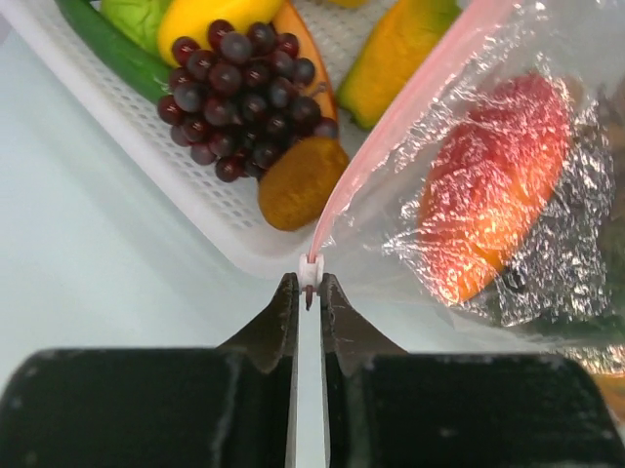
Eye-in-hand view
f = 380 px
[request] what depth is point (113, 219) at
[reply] 365 mm
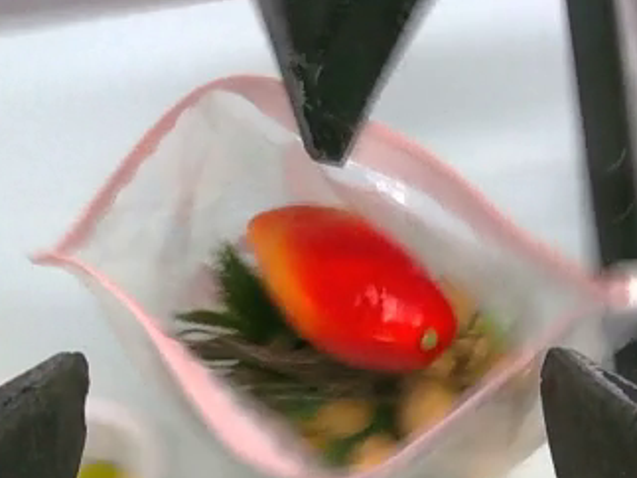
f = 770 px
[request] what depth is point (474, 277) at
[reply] 297 mm
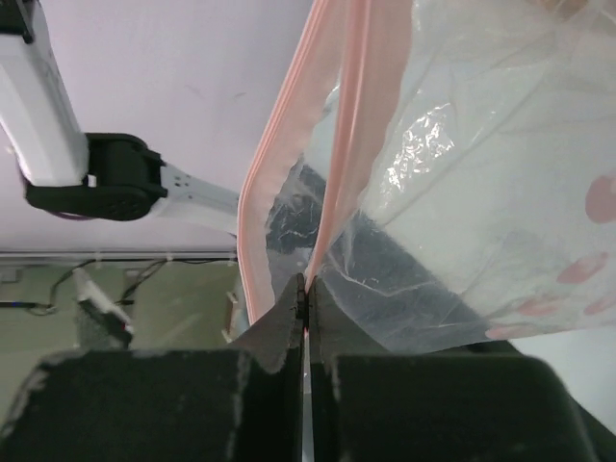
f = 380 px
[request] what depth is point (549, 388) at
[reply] 31 mm
